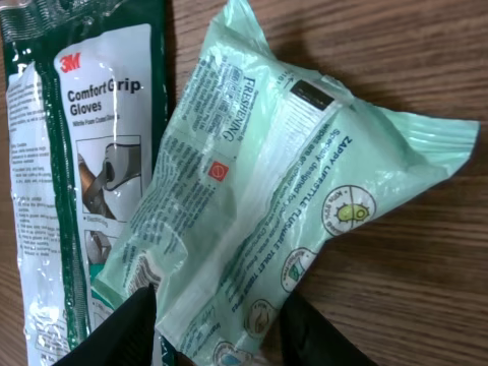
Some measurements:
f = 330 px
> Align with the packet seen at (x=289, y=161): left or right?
right
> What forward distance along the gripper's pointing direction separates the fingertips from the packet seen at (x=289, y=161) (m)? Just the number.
0.014
